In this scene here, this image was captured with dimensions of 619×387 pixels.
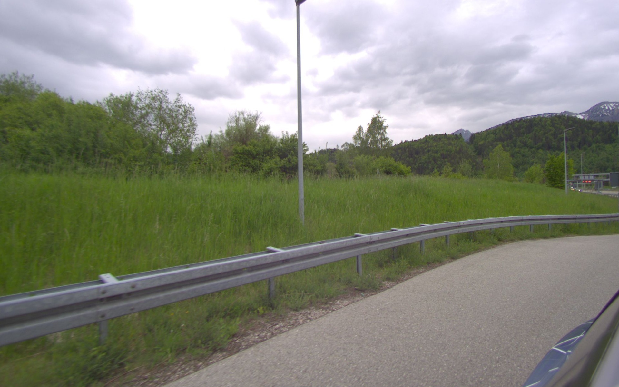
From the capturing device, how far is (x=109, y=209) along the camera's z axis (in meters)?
5.99

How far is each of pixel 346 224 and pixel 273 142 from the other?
9156mm

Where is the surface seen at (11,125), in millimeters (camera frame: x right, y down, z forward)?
(-10604, -2223, 11530)

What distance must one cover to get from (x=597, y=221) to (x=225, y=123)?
19.6 metres

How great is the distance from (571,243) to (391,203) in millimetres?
5175

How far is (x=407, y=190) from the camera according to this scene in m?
14.3

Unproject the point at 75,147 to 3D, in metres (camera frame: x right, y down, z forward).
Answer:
(-7.30, -1.30, 10.16)

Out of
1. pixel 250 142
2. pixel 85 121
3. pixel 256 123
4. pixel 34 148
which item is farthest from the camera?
pixel 256 123

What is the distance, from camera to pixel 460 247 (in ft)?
26.0

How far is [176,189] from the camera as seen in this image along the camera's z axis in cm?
766

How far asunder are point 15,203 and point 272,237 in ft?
14.5

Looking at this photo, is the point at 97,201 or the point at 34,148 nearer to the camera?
the point at 97,201

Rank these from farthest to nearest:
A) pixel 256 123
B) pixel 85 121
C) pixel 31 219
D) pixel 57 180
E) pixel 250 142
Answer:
pixel 256 123
pixel 250 142
pixel 85 121
pixel 57 180
pixel 31 219

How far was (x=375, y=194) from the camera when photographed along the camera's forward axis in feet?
38.0

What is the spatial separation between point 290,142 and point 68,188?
11.5 meters

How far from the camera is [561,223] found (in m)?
12.9

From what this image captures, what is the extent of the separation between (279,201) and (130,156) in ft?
19.4

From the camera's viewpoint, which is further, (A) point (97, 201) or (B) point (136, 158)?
(B) point (136, 158)

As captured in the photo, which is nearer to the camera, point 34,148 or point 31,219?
point 31,219

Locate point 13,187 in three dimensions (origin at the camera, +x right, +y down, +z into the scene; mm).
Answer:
(-5076, -35, 5567)

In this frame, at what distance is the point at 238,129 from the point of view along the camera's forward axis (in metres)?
17.7

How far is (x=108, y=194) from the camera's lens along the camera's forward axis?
21.0 feet

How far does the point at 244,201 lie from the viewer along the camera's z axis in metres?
7.63
